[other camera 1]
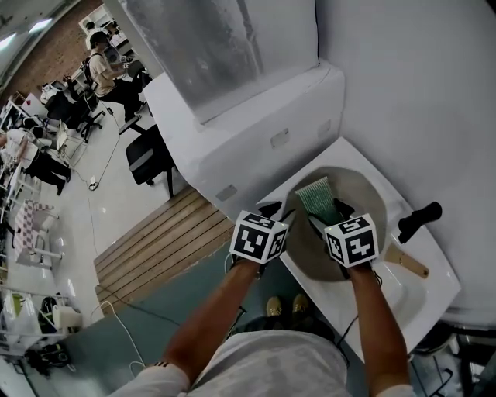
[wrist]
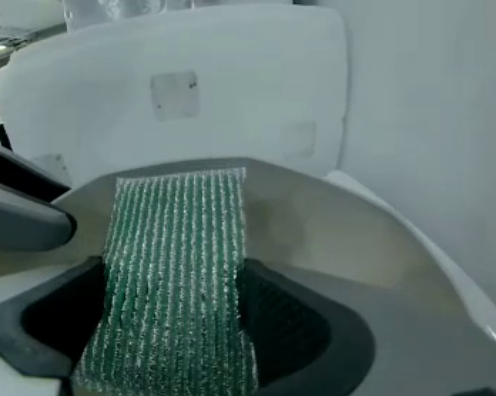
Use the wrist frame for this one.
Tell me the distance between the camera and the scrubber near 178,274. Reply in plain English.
The z-distance from the camera to the scrubber near 178,274 is 94 mm.
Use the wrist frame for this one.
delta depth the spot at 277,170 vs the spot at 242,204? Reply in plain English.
Seen from the camera, the spot at 277,170 lies further off than the spot at 242,204 by about 60 mm.
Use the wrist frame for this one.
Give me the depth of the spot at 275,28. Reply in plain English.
The spot at 275,28 has a depth from the camera of 227 mm.
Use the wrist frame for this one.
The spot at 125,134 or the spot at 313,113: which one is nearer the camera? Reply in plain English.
From the camera's viewpoint, the closer of the spot at 125,134 and the spot at 313,113 is the spot at 125,134.
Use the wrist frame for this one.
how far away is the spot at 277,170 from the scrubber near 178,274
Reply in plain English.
Measured in 3D, the distance from the scrubber near 178,274 to the spot at 277,170 is 112 mm.
